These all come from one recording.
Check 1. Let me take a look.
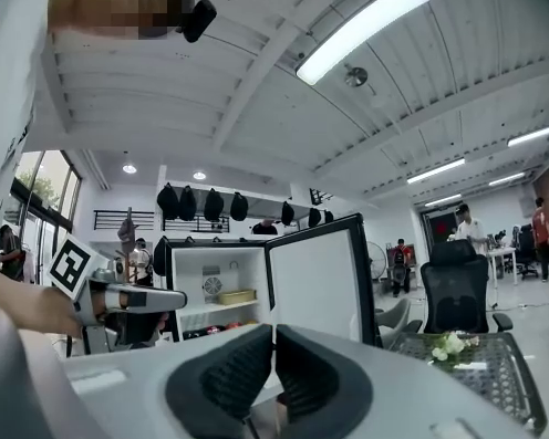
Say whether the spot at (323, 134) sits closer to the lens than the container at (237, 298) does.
No
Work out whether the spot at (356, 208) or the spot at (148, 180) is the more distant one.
The spot at (356, 208)
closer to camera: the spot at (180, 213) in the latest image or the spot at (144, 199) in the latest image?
The spot at (180, 213) in the latest image
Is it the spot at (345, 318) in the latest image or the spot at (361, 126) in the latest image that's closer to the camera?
The spot at (345, 318) in the latest image
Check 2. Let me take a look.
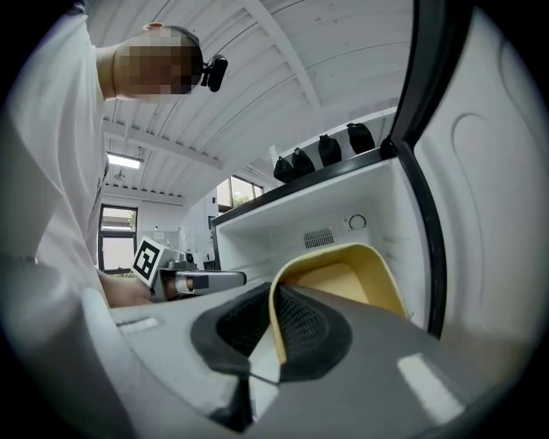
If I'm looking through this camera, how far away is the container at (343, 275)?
0.4 ft
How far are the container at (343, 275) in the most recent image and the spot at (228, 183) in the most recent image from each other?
17.7 ft
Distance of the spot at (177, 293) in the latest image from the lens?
0.5 ft
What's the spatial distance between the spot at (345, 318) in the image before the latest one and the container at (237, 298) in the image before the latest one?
1.5 ft
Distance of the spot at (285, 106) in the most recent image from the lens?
4.8 ft
